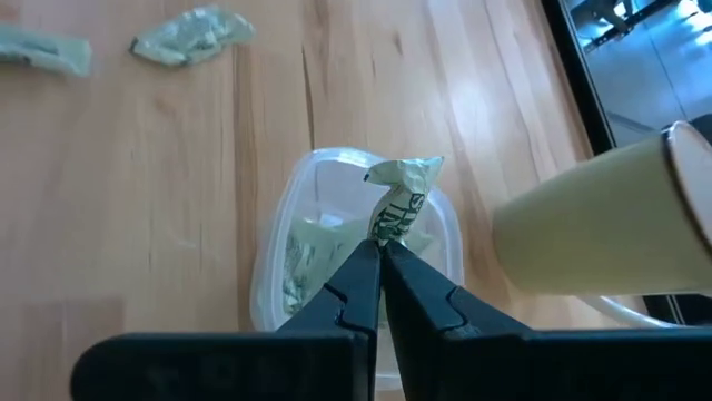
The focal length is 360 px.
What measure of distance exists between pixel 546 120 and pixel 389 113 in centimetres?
21.4

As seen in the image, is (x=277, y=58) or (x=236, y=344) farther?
(x=277, y=58)

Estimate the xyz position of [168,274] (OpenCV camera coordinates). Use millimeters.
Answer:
(-78, 32, 152)

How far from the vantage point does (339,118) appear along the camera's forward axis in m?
0.228

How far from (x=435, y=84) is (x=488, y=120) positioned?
0.207 ft

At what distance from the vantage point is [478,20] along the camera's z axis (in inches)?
14.43

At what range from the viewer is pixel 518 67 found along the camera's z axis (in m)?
0.380

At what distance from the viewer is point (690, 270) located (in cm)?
17.9

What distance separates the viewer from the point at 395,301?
0.091 meters

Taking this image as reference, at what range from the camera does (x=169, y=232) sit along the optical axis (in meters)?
0.157

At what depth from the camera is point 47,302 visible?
0.129 meters

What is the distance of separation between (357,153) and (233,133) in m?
0.073

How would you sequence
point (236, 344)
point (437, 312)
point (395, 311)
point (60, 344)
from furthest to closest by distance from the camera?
point (60, 344)
point (395, 311)
point (437, 312)
point (236, 344)

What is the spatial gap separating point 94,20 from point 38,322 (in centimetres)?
13.4

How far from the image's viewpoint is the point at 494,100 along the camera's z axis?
333mm

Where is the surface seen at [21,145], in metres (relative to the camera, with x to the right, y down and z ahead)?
(-0.129, -0.020, 0.139)

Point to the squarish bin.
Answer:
(292, 238)

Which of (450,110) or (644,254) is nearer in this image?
(644,254)
